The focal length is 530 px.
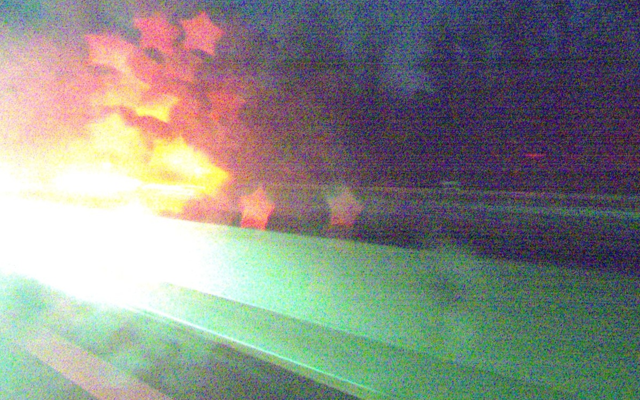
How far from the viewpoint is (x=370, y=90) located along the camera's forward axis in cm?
6620

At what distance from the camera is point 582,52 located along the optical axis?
37338 millimetres

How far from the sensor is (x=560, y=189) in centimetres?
3509

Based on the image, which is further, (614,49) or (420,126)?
(420,126)

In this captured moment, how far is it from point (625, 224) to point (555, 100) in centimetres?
4861

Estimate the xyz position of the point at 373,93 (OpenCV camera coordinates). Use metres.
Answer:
(6.86, -13.16, 66.39)

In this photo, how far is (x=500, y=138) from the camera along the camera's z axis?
131ft

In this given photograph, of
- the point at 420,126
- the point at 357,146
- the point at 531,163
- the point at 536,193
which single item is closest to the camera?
the point at 536,193

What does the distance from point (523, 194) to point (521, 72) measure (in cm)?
3097

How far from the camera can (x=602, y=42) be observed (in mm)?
37206

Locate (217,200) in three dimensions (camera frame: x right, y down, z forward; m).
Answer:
(-4.23, -0.02, 22.82)

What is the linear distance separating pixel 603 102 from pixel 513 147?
7.34 m

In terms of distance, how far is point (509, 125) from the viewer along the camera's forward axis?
3919 centimetres

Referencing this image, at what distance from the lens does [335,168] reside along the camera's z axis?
51.6 meters

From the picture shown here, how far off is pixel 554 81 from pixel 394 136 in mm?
29408

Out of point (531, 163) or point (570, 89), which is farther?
point (570, 89)

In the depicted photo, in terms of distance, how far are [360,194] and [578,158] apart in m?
16.5

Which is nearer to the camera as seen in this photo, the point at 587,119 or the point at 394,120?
the point at 587,119

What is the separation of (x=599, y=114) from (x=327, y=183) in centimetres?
2351

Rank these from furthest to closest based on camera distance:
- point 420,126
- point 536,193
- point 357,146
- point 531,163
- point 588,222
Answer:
point 357,146 > point 420,126 > point 531,163 > point 536,193 > point 588,222

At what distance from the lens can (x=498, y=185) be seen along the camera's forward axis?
1508 inches

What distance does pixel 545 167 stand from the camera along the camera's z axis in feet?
125

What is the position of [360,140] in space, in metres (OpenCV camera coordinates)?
(3.96, -5.62, 50.64)
